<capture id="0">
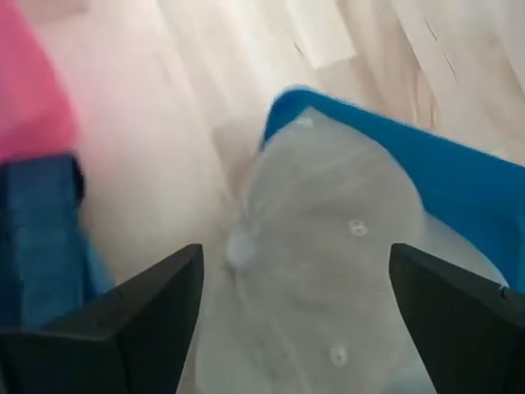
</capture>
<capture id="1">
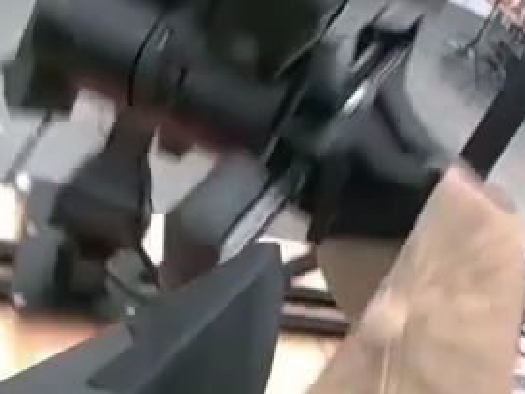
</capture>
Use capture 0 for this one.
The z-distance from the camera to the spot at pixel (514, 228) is 29.3 centimeters.
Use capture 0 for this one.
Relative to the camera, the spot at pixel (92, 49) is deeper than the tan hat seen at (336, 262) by 6.6 centimeters.
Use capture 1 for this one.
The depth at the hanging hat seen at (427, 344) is 19.3 centimeters.
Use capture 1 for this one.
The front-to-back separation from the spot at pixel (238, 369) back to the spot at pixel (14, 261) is 63.9 centimeters.
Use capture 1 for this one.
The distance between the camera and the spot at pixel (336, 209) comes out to 24.4 centimeters.
